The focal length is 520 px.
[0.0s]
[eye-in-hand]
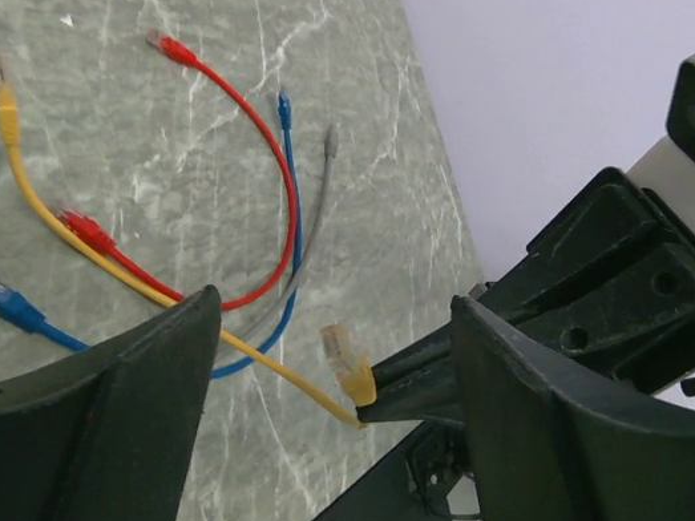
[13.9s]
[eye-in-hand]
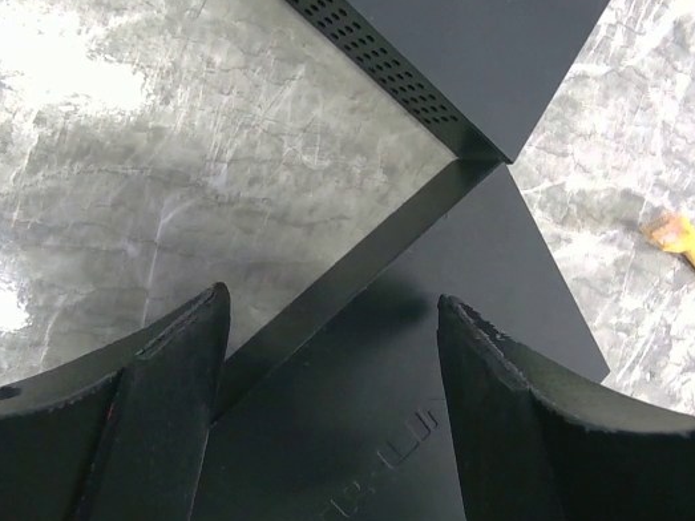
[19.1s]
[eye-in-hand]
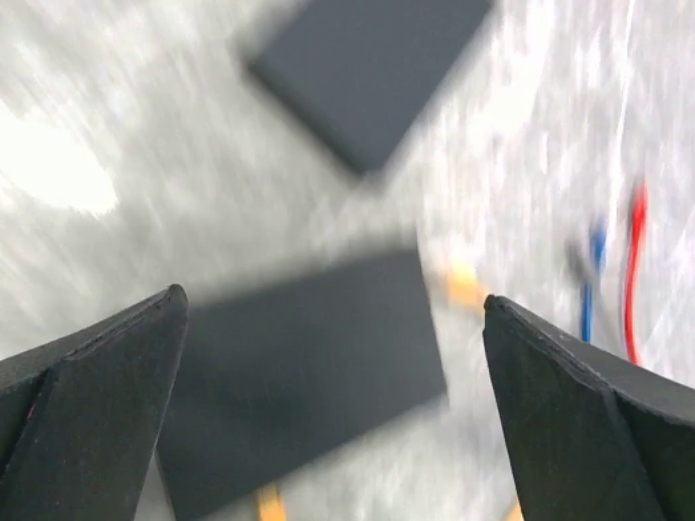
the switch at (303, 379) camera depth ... 258 millimetres
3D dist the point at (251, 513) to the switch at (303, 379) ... 79 millimetres
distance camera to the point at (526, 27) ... 372 millimetres
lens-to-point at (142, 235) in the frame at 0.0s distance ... 369 millimetres
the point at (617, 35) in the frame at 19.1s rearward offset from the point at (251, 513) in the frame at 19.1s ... 154 millimetres
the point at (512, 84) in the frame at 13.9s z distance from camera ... 154 millimetres
